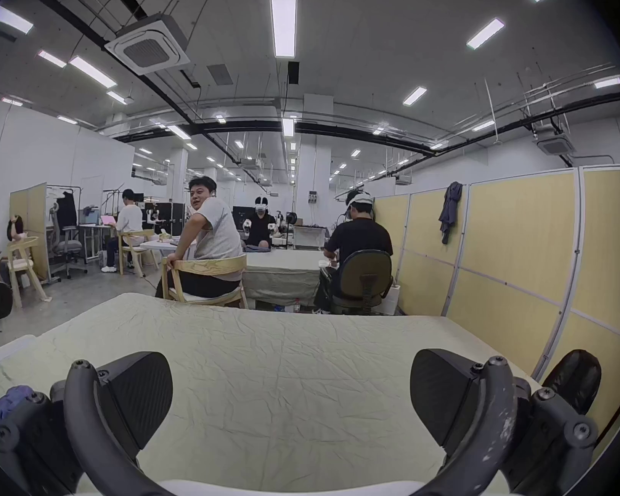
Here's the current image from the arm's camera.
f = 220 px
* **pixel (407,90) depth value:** 5.1 m.
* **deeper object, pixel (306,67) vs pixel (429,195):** Pixel (306,67).
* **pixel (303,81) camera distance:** 5.3 m.
